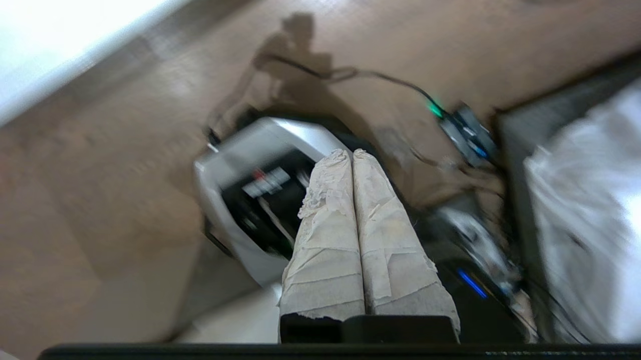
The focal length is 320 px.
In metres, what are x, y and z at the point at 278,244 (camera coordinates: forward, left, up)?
(0.962, 0.134, -0.187)

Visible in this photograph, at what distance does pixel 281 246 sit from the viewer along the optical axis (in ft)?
3.154

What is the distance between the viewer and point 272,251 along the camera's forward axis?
974 millimetres

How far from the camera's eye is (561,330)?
1130 mm

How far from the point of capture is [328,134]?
84.8cm

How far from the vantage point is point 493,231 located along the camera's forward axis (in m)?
1.161

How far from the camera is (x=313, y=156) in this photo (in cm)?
81.3

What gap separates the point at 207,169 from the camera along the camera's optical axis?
0.867 meters

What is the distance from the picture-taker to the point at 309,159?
831 mm

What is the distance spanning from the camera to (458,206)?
114.8 cm
